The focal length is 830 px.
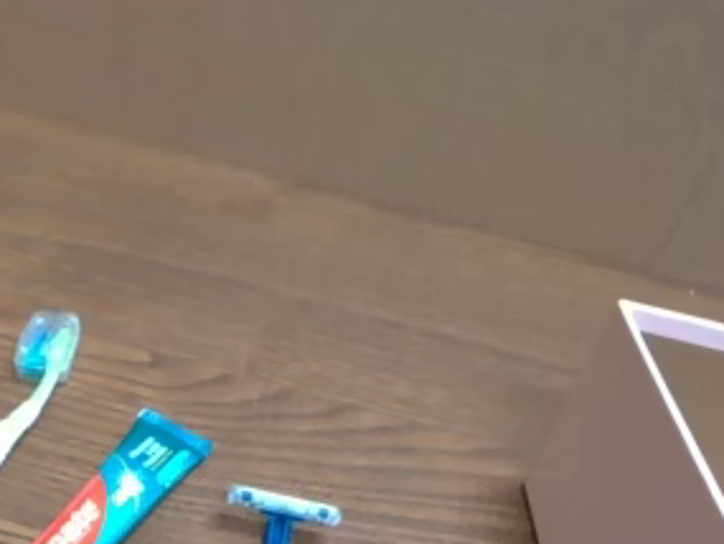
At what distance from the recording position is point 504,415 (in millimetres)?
436

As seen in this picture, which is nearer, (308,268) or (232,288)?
(232,288)

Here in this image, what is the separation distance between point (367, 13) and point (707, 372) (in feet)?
1.08

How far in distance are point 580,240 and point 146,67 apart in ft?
1.12

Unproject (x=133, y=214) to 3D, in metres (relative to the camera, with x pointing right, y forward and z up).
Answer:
(-0.146, 0.513, 0.036)

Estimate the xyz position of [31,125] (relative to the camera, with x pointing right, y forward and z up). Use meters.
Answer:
(-0.244, 0.587, 0.108)

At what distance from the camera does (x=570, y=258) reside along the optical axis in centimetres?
63.4

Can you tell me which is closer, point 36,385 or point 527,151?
point 36,385

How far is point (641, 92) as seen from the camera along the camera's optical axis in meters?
0.58

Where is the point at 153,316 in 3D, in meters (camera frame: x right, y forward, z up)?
(-0.110, 0.425, -0.023)

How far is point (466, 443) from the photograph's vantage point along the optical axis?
1.331 feet

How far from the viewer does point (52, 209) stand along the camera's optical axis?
492 millimetres

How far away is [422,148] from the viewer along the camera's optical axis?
607 mm

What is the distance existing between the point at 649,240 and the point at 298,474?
381mm

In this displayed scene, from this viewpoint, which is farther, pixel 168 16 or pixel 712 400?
pixel 168 16

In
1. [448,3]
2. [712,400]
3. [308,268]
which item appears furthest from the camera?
[448,3]

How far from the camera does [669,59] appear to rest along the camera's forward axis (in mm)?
571

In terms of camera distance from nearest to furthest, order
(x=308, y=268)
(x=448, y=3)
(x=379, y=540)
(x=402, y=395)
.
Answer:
(x=379, y=540)
(x=402, y=395)
(x=308, y=268)
(x=448, y=3)

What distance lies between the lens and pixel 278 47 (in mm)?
573

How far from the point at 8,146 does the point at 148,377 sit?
261 millimetres

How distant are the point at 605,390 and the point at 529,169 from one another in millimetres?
310

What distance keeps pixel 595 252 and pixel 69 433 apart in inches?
17.06

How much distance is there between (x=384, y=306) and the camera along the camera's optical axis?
499mm
